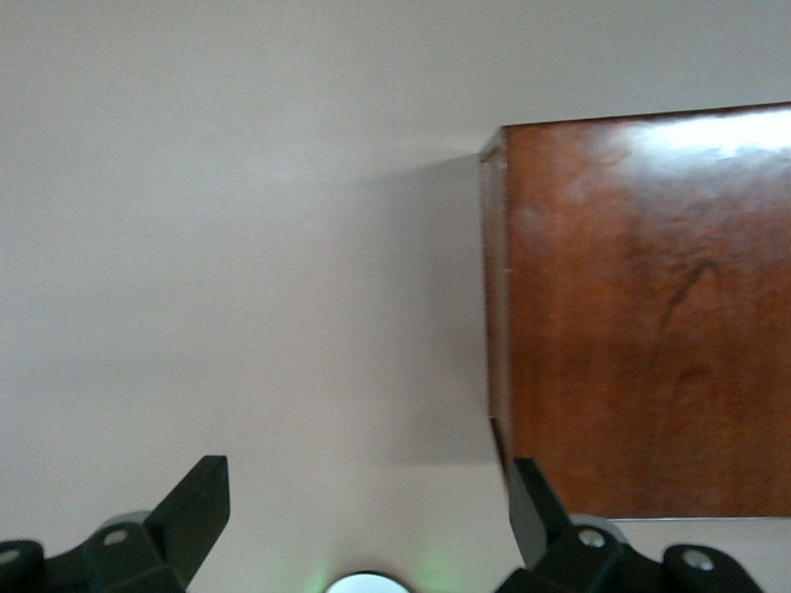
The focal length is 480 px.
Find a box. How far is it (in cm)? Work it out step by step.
Position in the image: (644, 308)
Edge pixels: (635, 116), (635, 517)
Apparent span = 517 - 116 = 401 px
Real span ≈ 33.7 cm
Distance from the camera = focal length × real span / apparent span = 480 × 33.7 / 401 = 40.3 cm
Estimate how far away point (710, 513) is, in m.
0.41
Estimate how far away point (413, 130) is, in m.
0.57
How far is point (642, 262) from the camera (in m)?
0.38
